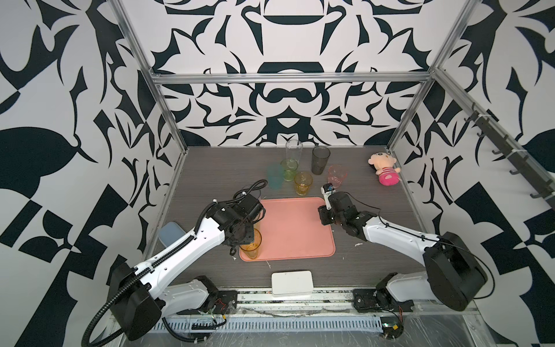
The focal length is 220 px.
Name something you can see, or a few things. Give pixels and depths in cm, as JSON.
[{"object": "pink glass", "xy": [336, 176], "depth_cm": 110.6}, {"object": "pink plush doll", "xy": [388, 175], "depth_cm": 103.3}, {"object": "yellow short glass", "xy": [302, 180], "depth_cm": 103.4}, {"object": "dark grey glass", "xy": [319, 158], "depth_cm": 104.8}, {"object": "white box", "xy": [287, 283], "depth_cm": 75.2}, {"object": "white cable duct", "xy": [181, 325], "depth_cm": 71.6}]
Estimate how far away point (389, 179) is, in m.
1.032
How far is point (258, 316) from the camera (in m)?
0.728
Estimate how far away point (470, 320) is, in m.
0.723
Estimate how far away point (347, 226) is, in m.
0.661
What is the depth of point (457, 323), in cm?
71.8
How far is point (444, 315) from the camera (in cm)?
74.0
